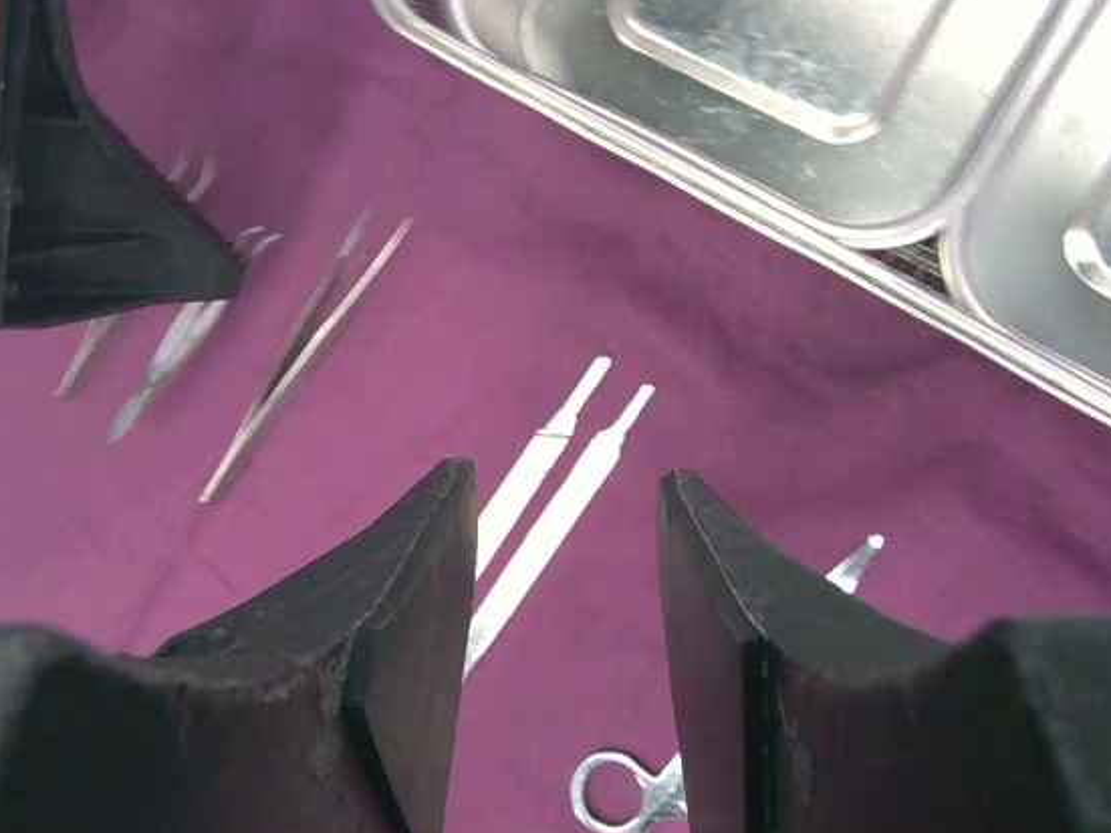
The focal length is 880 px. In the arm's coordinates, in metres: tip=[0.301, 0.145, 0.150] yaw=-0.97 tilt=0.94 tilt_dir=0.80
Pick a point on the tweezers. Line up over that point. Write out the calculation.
Tweezers: at (325, 311)
Spot straight below the gripper: (678, 456)
Offset right in the image ≈ -0.127 m
Offset up in the image ≈ 0.050 m
Image right, in the arm's axes = (cos(yaw), sin(yaw)) = (cos(-0.97), sin(-0.97)) = (0.565, -0.825)
Image up, in the arm's axes = (-sin(yaw), cos(yaw)) = (0.825, 0.565)
Move = offset right · image right + offset up · image up = -0.127 · (0.565, -0.825) + 0.050 · (0.825, 0.565) = (-0.031, 0.133) m
Goal = tip + move = (0.301, 0.145) + (-0.031, 0.133) = (0.270, 0.278) m
Distance to move = √((-0.031)² + 0.133²) = 0.137 m
Lined up to begin with (within 0.02 m)? 0.137 ≥ 0.02, so no
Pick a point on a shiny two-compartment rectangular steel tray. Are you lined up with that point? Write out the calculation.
Shiny two-compartment rectangular steel tray: at (1057, 103)
Spot straight below the gripper: (678, 456)
Offset right in the image ≈ 0.111 m
Offset up in the image ≈ 0.100 m
Image right, in the arm's axes = (cos(yaw), sin(yaw)) = (cos(-0.97), sin(-0.97)) = (0.565, -0.825)
Image up, in the arm's axes = (-sin(yaw), cos(yaw)) = (0.825, 0.565)
Move = offset right · image right + offset up · image up = 0.111 · (0.565, -0.825) + 0.100 · (0.825, 0.565) = (0.145, -0.035) m
Goal = tip + move = (0.301, 0.145) + (0.145, -0.035) = (0.446, 0.110) m
Distance to move = √(0.145² + (-0.035)²) = 0.149 m
Lined up (within 0.02 m)? 0.149 ≥ 0.02, so no
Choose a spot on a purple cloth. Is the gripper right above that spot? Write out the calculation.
Purple cloth: at (855, 430)
Spot straight below the gripper: (678, 456)
Offset right in the image ≈ 0.055 m
Offset up in the image ≈ 0.008 m
Image right, in the arm's axes = (cos(yaw), sin(yaw)) = (cos(-0.97), sin(-0.97)) = (0.565, -0.825)
Image up, in the arm's axes = (-sin(yaw), cos(yaw)) = (0.825, 0.565)
Move = offset right · image right + offset up · image up = 0.055 · (0.565, -0.825) + 0.008 · (0.825, 0.565) = (0.038, -0.041) m
Goal = tip + move = (0.301, 0.145) + (0.038, -0.041) = (0.339, 0.104) m
Distance to move = √(0.038² + (-0.041)²) = 0.056 m
Lined up (within 0.02 m)? 0.056 ≥ 0.02, so no
